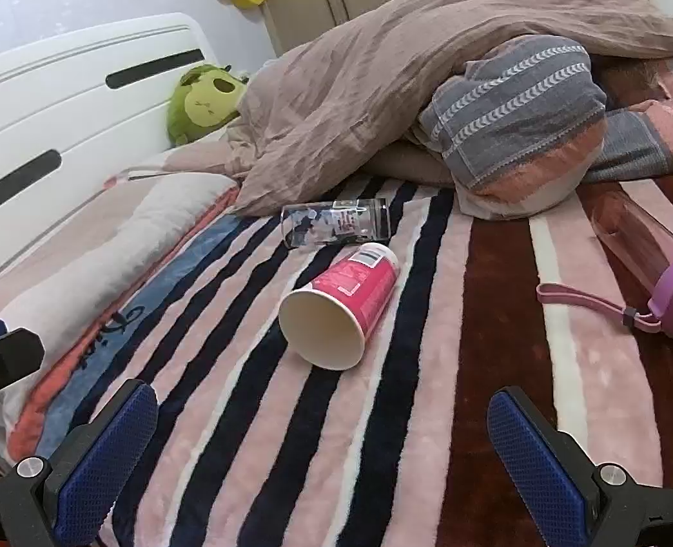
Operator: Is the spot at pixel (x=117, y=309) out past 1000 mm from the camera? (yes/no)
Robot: no
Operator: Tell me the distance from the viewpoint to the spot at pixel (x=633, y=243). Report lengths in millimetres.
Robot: Around 312 mm.
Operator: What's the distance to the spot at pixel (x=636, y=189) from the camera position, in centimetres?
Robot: 43.4 cm or so.
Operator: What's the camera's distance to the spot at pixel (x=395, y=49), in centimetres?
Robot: Depth: 56.8 cm.
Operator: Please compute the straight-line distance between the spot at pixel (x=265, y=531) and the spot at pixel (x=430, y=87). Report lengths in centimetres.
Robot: Roughly 58.4 cm in a straight line.
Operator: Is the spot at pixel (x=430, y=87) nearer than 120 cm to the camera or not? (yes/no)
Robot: yes
